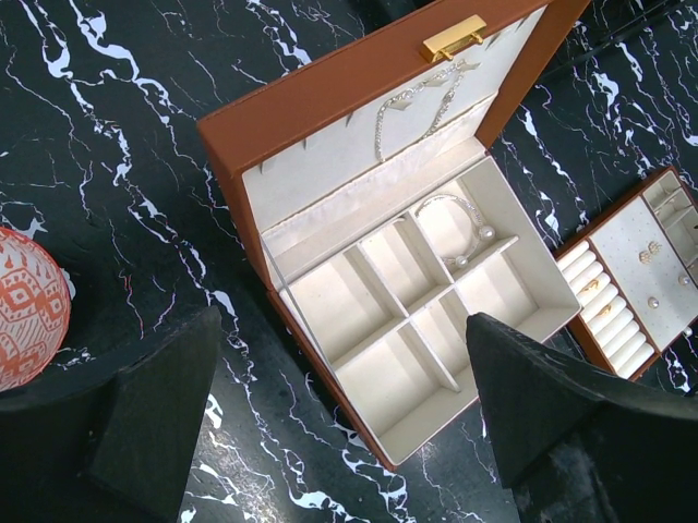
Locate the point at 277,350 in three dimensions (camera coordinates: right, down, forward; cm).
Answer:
(-6.4, 7.5, 37.4)

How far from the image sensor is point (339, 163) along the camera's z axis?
25.9 centimetres

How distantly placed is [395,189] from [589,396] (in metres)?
0.283

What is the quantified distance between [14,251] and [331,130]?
0.846 ft

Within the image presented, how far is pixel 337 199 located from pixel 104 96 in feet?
0.758

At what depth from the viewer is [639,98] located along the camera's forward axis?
1.668ft

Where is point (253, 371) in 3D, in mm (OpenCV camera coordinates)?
(-84, 91, 368)

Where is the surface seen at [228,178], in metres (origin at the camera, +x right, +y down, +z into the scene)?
(-0.048, -0.034, 0.167)

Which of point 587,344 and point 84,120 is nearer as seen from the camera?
point 84,120

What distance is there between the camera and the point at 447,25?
0.623ft

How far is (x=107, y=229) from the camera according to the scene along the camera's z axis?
349mm

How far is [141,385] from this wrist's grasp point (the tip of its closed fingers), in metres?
0.073

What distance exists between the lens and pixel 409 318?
36.7cm

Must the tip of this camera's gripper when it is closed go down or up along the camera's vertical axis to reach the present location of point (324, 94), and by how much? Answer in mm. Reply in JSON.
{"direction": "up", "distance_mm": 89}

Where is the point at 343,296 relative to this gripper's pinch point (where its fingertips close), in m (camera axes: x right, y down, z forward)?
(-0.005, 0.009, 0.238)

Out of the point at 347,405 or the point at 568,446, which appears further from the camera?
the point at 347,405

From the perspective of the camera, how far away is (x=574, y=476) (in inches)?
3.14

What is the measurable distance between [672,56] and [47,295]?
0.726 metres

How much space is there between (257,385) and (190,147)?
0.216 meters

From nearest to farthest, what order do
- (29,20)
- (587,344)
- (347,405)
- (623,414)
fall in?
1. (623,414)
2. (347,405)
3. (29,20)
4. (587,344)

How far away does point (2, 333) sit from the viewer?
314mm

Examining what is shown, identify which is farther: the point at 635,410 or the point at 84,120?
the point at 84,120

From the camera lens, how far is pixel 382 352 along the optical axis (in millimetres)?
392

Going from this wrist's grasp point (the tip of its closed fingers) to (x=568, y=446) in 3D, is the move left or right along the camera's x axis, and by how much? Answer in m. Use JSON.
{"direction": "right", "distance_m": 0.044}

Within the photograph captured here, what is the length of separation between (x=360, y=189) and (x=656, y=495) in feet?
0.862

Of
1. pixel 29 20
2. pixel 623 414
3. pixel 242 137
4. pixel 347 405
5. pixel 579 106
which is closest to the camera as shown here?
pixel 623 414

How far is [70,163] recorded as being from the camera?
0.346 metres
